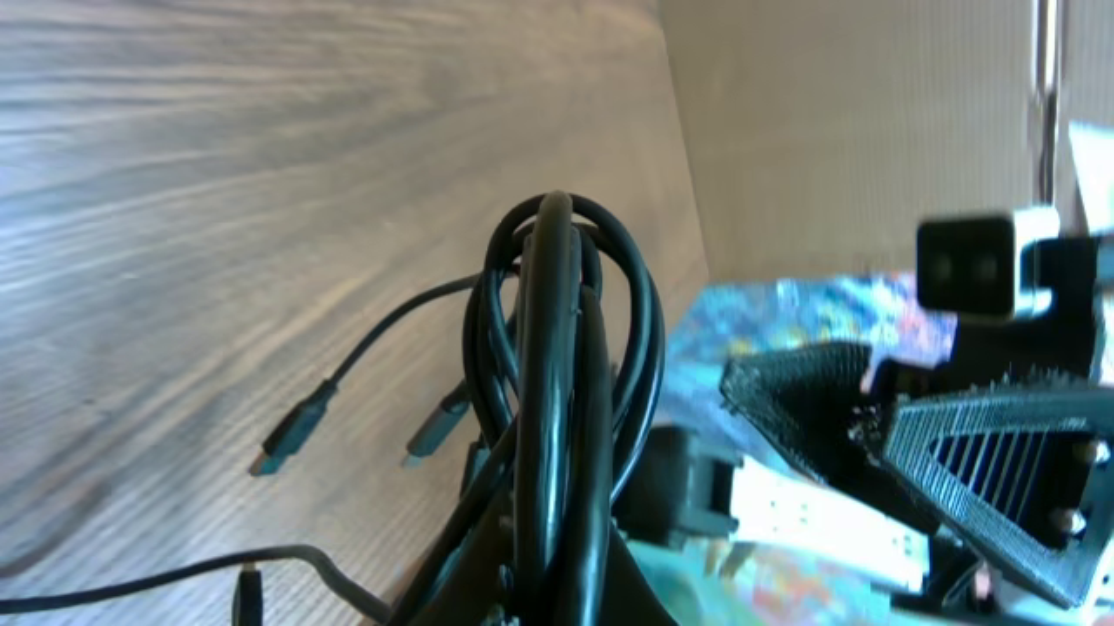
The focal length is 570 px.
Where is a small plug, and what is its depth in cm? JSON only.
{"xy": [284, 442], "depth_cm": 31.5}
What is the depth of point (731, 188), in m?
0.88
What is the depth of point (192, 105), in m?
0.28
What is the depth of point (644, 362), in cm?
10.8
